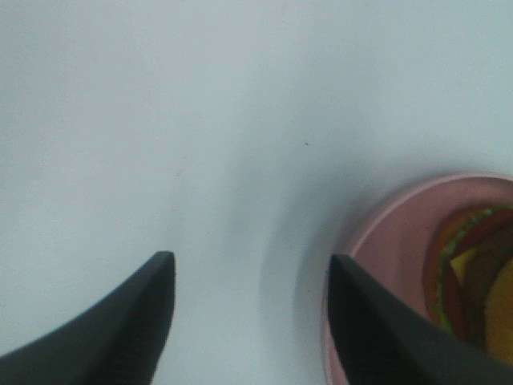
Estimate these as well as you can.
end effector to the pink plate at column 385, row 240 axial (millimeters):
129
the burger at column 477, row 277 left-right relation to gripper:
right
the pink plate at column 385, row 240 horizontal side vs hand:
right
